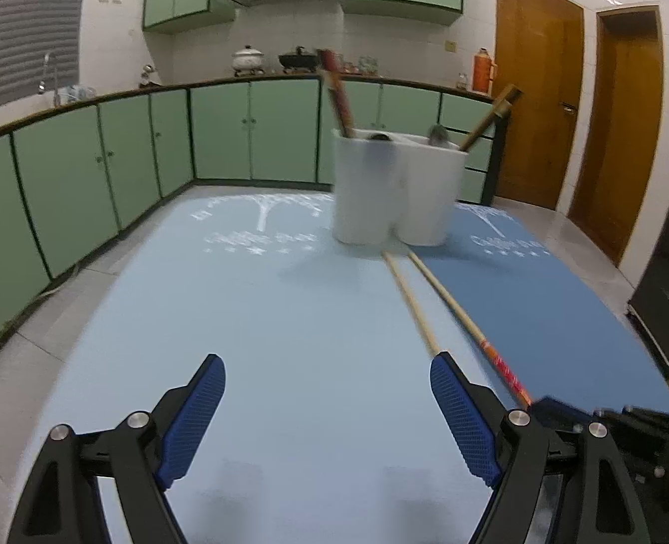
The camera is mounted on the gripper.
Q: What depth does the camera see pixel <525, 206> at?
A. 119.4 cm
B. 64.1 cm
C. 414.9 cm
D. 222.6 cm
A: D. 222.6 cm
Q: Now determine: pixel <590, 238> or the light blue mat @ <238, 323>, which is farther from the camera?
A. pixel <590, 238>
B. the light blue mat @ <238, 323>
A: A. pixel <590, 238>
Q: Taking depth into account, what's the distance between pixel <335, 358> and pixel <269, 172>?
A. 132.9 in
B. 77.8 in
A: B. 77.8 in
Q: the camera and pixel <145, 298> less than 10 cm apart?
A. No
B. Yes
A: A. No
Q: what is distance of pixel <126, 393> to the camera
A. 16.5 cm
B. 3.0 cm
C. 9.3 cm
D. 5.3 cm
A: A. 16.5 cm
